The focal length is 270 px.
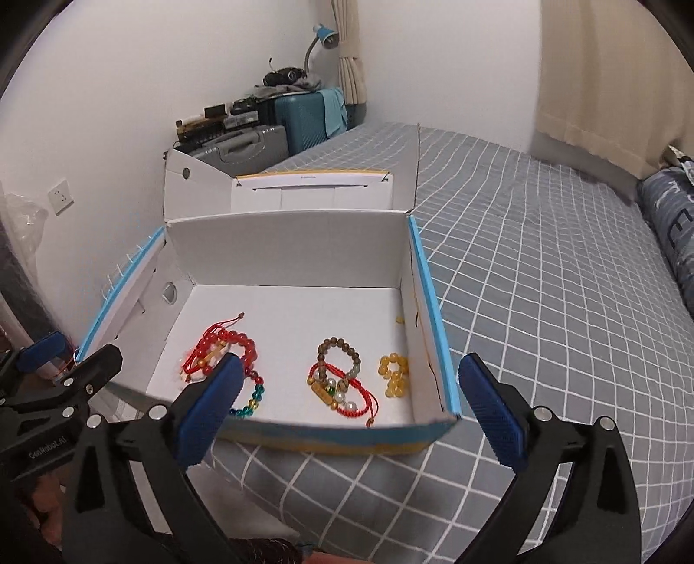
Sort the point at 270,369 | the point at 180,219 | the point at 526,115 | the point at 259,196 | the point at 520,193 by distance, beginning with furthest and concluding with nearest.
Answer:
1. the point at 526,115
2. the point at 520,193
3. the point at 259,196
4. the point at 180,219
5. the point at 270,369

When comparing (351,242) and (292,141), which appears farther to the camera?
(292,141)

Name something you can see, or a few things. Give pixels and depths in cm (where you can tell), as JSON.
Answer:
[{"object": "grey checked bed", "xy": [542, 277], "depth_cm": 40.1}, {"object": "brown wooden bead bracelet", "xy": [338, 354]}, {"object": "amber bead bracelet", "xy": [395, 375]}, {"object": "white cardboard box", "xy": [286, 243], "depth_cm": 32.9}]

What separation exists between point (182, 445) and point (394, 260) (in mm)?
314

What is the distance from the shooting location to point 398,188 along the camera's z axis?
1.442 feet

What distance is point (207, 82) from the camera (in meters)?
0.721

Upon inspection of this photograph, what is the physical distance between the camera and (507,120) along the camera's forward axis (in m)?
0.872

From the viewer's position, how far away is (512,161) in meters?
0.856

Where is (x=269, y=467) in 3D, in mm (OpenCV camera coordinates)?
(-82, 179, 203)

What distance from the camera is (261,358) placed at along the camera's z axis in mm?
293

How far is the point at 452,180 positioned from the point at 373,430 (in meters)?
0.788

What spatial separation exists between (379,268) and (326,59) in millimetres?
1359

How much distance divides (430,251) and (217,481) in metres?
0.456

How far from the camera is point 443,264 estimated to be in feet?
1.384

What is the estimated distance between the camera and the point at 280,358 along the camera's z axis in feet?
0.963

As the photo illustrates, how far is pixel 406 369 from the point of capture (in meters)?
0.278

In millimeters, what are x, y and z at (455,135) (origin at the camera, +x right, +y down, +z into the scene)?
(453, -665, 1014)

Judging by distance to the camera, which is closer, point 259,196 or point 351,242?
point 351,242
